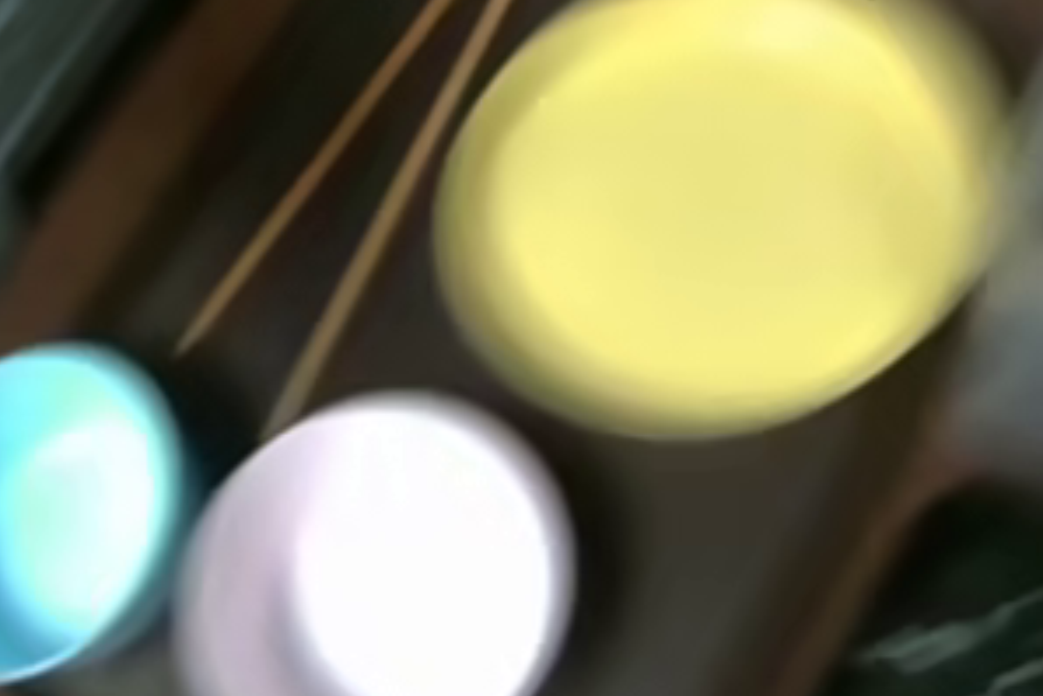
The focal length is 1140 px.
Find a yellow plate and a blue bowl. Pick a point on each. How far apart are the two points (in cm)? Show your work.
Yellow plate: at (726, 152), depth ≈ 42.1 cm
Blue bowl: at (26, 508), depth ≈ 44.8 cm
Gap across the image ≈ 30.1 cm
Depth gap = 44.8 − 42.1 = 2.7 cm
Distance = √(gap across the image² + depth gap²) = √(30.1² + 2.7²) = 30.2 cm
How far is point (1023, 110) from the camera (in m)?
0.395
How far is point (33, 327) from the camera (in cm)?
48.9
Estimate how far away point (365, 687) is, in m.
0.384
